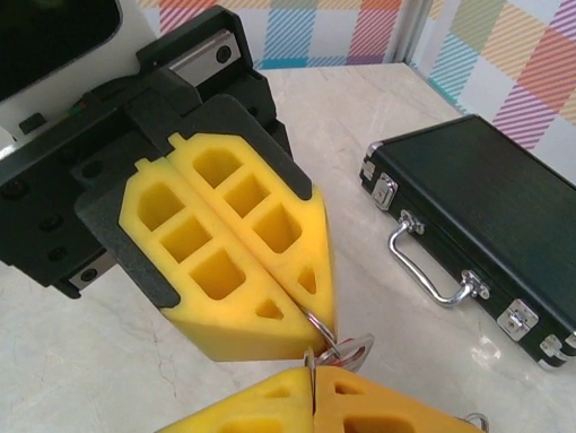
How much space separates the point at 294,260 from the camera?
109 millimetres

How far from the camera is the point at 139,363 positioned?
0.36 m

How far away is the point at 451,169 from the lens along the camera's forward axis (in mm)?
504

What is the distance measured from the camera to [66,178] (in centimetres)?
12.6

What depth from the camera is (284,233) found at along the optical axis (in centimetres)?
11.9

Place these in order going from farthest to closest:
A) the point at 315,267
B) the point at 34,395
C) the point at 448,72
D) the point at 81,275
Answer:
the point at 448,72 → the point at 34,395 → the point at 81,275 → the point at 315,267

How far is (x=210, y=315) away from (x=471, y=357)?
37.6cm

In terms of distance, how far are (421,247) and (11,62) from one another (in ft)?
1.49

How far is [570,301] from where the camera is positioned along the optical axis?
1.272 ft

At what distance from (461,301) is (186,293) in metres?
0.39

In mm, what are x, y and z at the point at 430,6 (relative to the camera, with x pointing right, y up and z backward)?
(264, 388, -812)

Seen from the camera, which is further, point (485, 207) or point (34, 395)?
point (485, 207)

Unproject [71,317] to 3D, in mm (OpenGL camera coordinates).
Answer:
(-182, -85, -379)

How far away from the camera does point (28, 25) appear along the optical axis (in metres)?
0.10

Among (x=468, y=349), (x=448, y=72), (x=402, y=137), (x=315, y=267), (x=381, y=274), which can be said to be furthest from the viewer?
(x=448, y=72)

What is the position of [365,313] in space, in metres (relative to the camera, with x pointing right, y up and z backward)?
(0.075, -0.094, -0.426)

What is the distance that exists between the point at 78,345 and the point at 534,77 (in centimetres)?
68.5

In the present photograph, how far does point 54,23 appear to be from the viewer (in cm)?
10.2

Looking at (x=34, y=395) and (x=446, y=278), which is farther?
(x=446, y=278)

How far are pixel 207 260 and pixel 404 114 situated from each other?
65.6 cm

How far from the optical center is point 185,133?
0.12 metres

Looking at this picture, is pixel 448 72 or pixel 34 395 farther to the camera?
pixel 448 72

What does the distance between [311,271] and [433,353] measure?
1.121 ft
